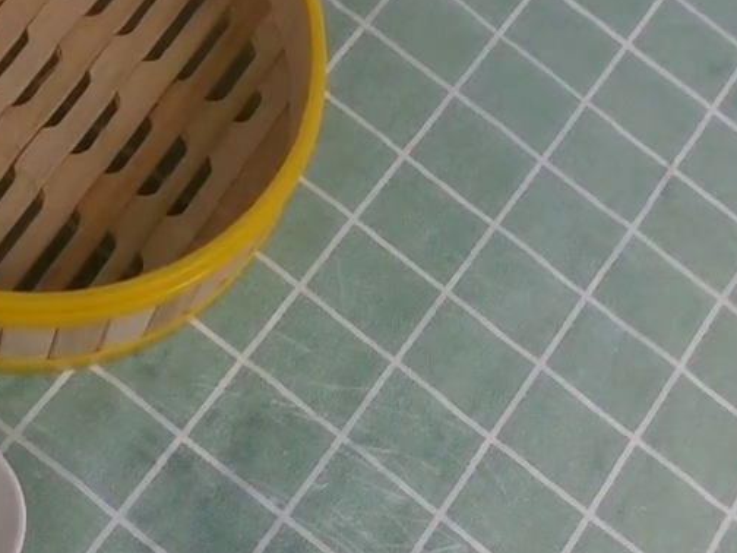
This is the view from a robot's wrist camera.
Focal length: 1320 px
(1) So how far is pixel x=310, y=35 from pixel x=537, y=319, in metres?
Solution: About 0.152 metres
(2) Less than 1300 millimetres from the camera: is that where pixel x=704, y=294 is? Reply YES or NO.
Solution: YES
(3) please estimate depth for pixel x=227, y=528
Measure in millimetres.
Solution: About 478 millimetres
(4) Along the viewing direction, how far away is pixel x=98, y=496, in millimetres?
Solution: About 467 millimetres
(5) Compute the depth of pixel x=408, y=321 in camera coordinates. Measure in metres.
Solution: About 0.535 metres
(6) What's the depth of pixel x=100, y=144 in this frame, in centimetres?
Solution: About 49.1 centimetres
